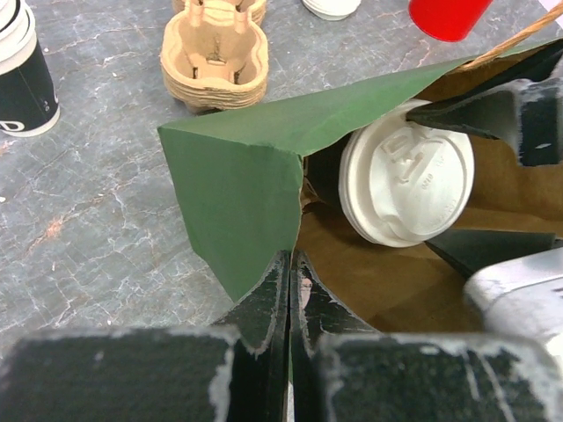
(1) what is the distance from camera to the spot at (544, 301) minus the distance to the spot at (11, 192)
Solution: -0.303 meters.
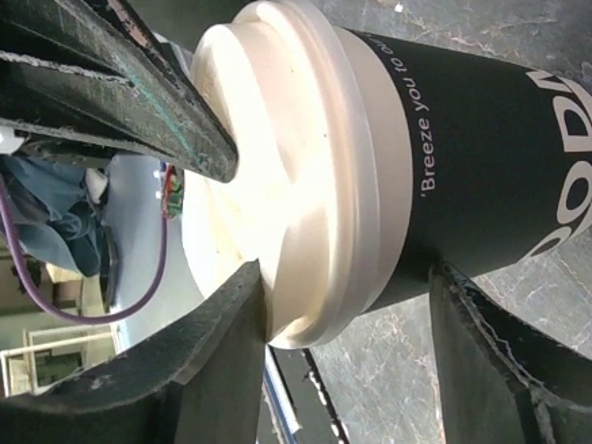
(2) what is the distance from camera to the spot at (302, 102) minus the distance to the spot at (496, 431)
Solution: 0.039 meters.
